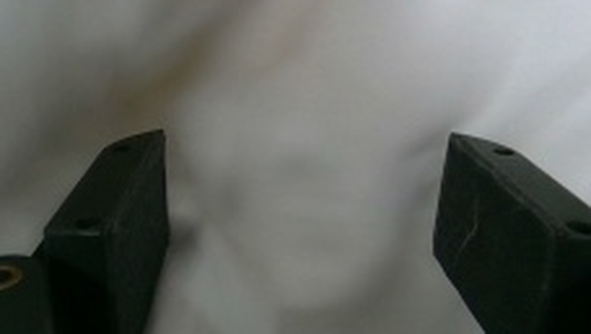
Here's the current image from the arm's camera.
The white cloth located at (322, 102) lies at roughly 11.7 centimetres from the camera.
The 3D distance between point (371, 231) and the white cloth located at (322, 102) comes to 3.0 centimetres.
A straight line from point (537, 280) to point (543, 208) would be 1.0 centimetres long.
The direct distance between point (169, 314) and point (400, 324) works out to 4.1 centimetres.
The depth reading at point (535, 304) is 7.4 centimetres.
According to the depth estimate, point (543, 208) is 7.6 centimetres from the camera.
